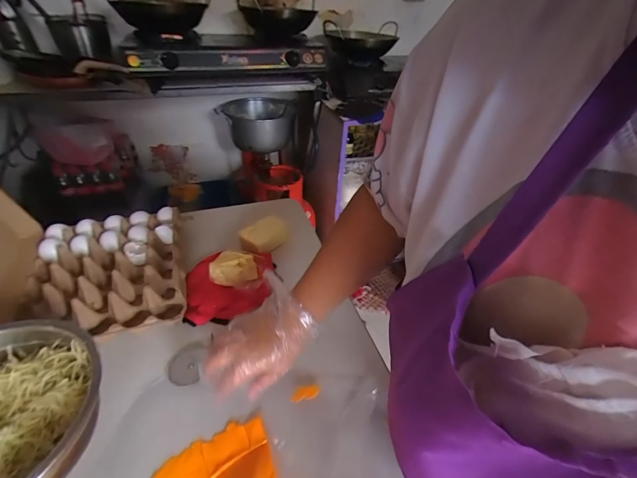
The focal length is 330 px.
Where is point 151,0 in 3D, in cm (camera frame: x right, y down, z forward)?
(-60.0, -85.8, 116.9)

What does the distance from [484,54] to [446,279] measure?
0.140 meters

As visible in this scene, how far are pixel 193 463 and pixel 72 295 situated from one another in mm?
363

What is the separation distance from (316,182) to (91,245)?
916mm

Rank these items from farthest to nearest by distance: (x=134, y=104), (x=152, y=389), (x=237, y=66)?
1. (x=134, y=104)
2. (x=237, y=66)
3. (x=152, y=389)

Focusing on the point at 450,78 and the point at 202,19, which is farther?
the point at 202,19

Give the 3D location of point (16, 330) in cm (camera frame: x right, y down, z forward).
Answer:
(-36.3, 11.0, 39.1)

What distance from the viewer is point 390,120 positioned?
0.338m

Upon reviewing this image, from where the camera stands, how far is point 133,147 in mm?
1473

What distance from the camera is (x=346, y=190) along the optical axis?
1346 mm

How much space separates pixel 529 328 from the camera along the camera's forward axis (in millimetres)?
182

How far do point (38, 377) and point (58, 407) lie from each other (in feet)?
0.168

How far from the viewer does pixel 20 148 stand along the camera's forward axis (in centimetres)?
132.3

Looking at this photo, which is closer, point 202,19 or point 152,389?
point 152,389

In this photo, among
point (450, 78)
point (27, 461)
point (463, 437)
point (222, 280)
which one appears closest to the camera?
point (463, 437)

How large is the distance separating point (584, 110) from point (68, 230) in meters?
0.757

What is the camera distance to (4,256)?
0.569 m

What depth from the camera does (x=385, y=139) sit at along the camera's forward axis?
1.147ft

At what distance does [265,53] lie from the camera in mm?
1153

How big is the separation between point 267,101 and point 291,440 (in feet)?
4.856

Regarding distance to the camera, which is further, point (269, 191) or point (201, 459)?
point (269, 191)

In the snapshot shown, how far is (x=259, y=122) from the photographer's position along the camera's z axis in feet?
4.335

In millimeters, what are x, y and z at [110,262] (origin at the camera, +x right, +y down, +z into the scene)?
(-400, 45, 625)
